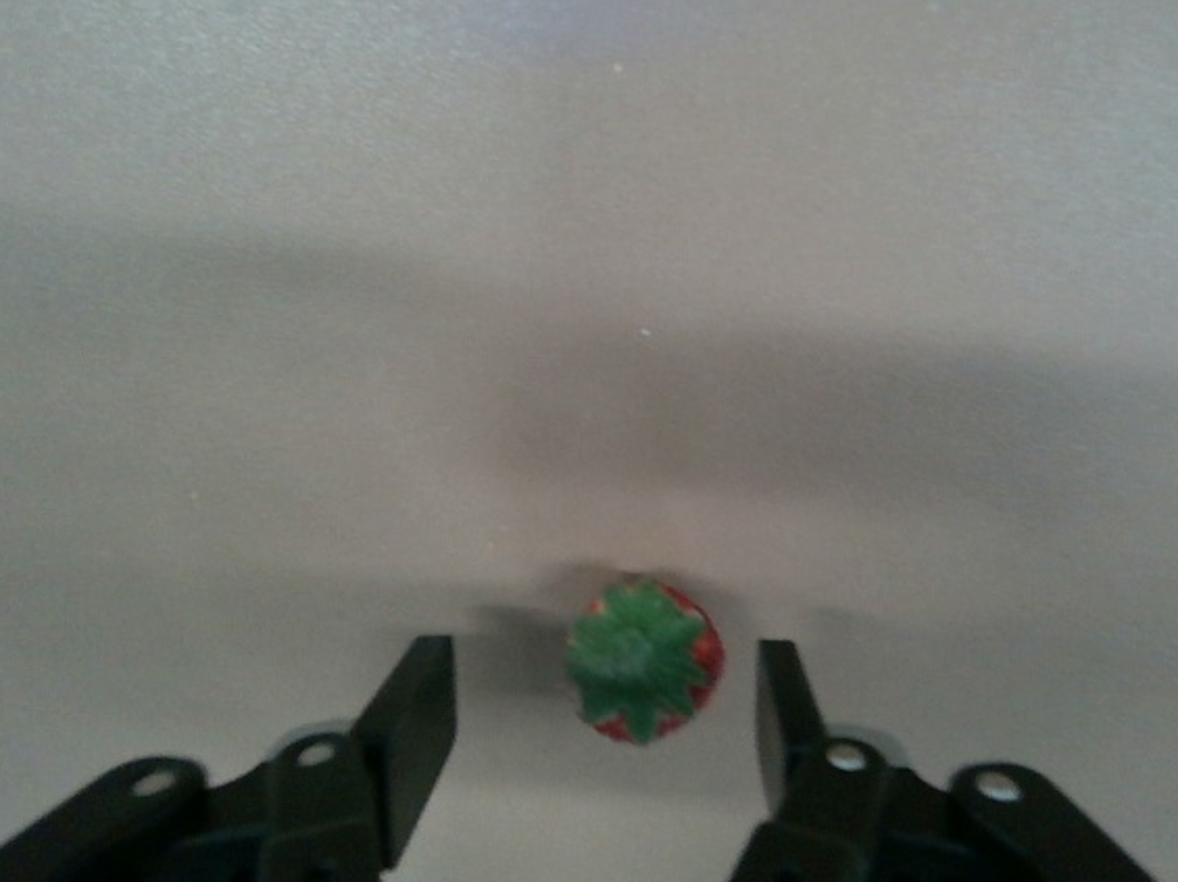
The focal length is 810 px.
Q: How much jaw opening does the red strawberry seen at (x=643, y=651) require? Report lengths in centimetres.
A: 3.2
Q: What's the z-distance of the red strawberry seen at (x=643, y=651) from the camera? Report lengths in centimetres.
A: 15.9
